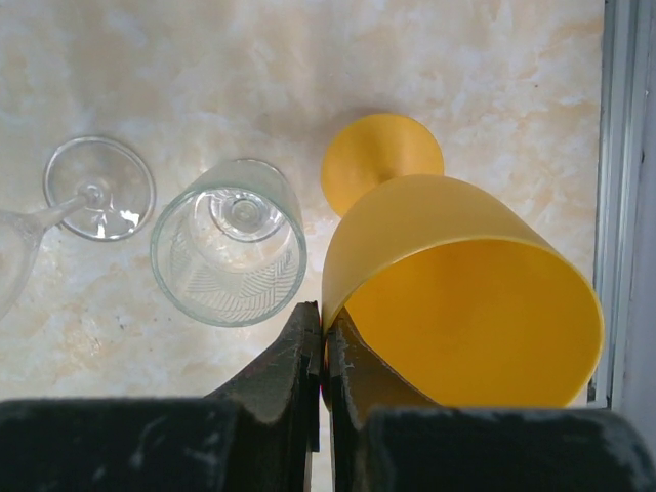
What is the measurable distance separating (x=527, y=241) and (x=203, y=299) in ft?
0.509

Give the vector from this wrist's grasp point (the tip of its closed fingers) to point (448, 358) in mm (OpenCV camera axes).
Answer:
(47, 20, 16)

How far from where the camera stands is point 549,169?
12.30 inches

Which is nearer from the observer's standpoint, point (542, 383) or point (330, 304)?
point (330, 304)

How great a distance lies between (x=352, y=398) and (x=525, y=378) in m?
0.100

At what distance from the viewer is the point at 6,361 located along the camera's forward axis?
1.068 feet

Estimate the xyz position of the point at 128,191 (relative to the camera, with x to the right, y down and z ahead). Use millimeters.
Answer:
(-131, -36, 293)

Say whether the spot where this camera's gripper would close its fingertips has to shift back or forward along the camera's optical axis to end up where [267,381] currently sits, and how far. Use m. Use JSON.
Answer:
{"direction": "back", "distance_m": 0.067}

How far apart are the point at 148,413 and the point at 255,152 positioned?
0.892ft

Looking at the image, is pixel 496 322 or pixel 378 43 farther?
pixel 378 43

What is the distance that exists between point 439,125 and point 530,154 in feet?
0.230

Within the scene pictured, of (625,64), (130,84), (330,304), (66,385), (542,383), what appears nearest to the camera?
(330,304)

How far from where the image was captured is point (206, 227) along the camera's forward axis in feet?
0.992

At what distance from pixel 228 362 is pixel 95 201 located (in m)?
0.149

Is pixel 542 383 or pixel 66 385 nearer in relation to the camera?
pixel 542 383

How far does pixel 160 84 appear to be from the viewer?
274mm

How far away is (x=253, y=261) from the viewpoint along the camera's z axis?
12.23 inches

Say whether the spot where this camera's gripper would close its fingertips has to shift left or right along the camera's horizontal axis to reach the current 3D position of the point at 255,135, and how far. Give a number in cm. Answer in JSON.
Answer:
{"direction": "left", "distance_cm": 4.5}

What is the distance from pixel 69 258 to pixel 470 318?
269 millimetres

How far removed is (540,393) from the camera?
14.2 centimetres

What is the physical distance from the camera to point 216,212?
29.9 cm

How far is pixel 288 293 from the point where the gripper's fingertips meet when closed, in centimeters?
5.8

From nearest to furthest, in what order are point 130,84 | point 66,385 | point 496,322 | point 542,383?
point 542,383 → point 496,322 → point 130,84 → point 66,385

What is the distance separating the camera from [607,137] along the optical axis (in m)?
0.309

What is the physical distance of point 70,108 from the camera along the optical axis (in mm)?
275

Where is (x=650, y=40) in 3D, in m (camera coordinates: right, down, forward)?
(0.236, -0.150, 0.317)

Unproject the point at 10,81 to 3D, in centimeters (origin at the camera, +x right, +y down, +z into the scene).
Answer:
(-19.1, -9.9, 26.7)
